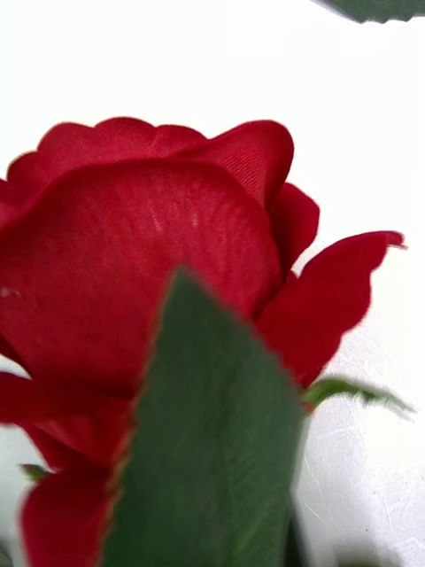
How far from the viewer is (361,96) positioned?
4.36 inches

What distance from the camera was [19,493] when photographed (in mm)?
104

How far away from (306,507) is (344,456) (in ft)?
0.062

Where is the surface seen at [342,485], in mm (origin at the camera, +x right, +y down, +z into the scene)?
(40, 60, 102)

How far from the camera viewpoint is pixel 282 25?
0.113m

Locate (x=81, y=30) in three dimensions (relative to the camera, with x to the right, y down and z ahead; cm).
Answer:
(-4.2, -8.5, 11.5)

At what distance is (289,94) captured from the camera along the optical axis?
111 mm

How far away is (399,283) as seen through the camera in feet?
0.348

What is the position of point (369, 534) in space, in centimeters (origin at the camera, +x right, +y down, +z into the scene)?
(4.7, 7.3, 10.1)

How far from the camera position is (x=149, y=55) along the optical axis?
0.373 feet

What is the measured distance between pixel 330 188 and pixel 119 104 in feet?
0.240

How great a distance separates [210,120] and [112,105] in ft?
0.106

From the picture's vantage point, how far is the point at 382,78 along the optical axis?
0.364 ft

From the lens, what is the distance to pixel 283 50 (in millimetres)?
112

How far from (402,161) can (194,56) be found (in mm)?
75

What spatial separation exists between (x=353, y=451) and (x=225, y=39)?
5.36 inches

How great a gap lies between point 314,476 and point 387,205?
0.085 m

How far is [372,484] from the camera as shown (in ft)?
0.335
